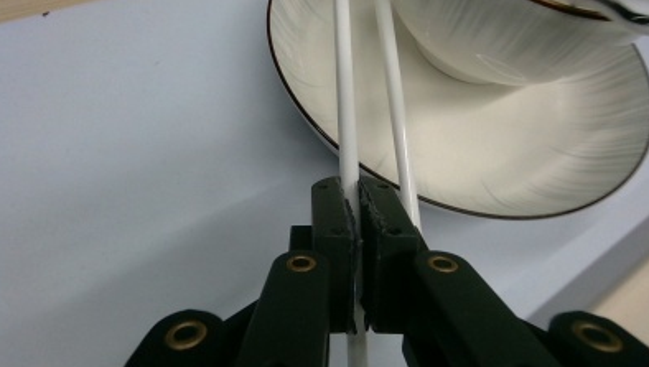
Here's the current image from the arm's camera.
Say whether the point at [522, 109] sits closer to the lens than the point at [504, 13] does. nope
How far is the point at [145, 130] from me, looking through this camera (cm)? 15.7
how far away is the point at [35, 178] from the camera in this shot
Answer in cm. 14.2
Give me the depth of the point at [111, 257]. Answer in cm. 13.4
